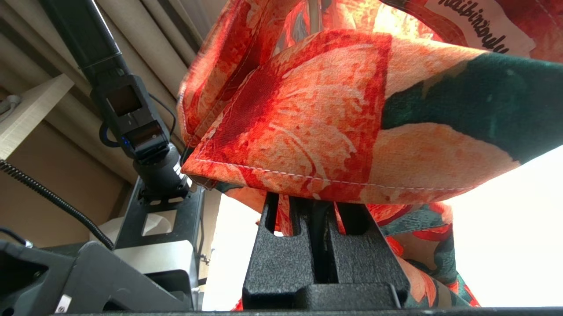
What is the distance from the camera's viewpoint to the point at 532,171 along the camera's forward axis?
360 mm

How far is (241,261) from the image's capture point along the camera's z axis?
1.488 ft

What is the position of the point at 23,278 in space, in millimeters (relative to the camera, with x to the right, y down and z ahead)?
(-196, 91, 212)

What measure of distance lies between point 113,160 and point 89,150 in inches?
5.19

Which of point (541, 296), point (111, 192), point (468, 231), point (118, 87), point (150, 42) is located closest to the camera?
point (541, 296)

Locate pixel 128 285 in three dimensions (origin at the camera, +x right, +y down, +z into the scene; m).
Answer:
(-0.166, 0.137, 0.301)

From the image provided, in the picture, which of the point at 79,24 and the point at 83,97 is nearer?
the point at 79,24

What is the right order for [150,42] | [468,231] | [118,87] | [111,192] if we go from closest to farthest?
[468,231], [118,87], [150,42], [111,192]

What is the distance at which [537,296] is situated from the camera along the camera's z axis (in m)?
0.283

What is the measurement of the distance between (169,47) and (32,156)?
87.8 centimetres

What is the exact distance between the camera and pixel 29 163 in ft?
4.423

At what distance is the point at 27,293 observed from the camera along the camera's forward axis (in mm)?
205

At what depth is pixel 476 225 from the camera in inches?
13.65

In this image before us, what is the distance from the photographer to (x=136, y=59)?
119.8 cm

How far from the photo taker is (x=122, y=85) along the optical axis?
0.426 metres

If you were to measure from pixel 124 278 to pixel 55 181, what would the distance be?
150.4 cm

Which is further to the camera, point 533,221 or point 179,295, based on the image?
point 179,295

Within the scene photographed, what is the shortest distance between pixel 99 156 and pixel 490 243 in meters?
1.751

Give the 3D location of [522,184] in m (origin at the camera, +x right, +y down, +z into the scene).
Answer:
(0.305, 0.033, 0.354)

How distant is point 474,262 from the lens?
32.3cm

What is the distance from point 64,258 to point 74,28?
29.7 centimetres

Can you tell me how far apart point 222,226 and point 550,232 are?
46.7 cm

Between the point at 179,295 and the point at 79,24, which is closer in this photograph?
the point at 79,24
